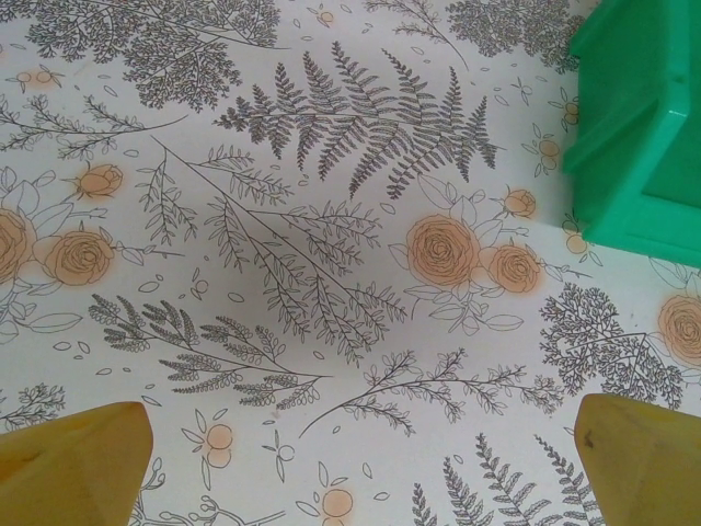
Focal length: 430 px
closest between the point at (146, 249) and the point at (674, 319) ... The point at (146, 249).
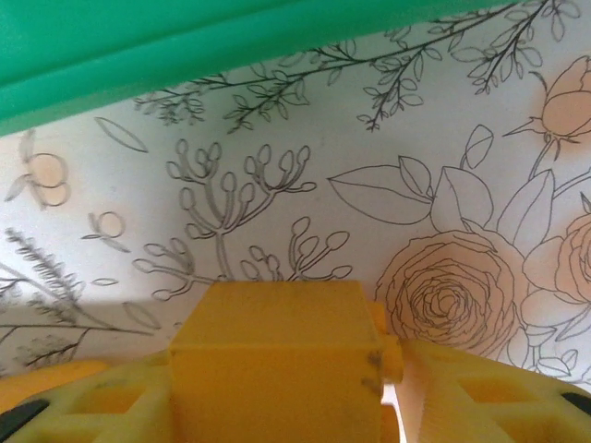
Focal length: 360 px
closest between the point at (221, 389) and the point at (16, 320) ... The point at (221, 389).
